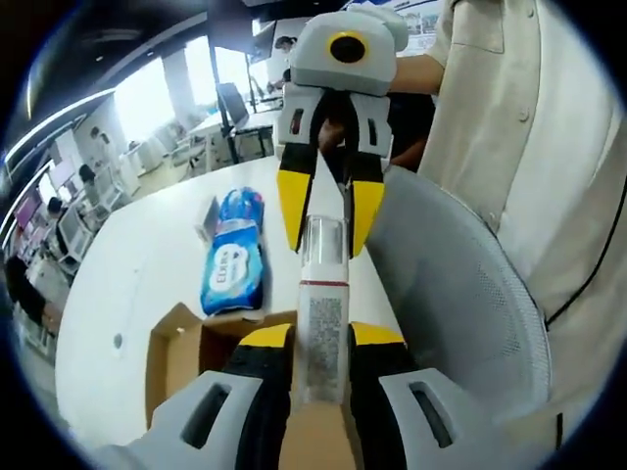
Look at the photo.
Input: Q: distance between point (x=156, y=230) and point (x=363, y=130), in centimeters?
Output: 68.2 cm
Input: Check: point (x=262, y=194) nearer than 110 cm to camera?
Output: yes
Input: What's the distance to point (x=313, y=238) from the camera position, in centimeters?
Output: 11.9 cm
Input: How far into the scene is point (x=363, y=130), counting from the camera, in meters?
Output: 0.131 m
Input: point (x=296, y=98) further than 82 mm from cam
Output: yes
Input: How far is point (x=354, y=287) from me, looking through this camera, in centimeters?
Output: 33.8 cm
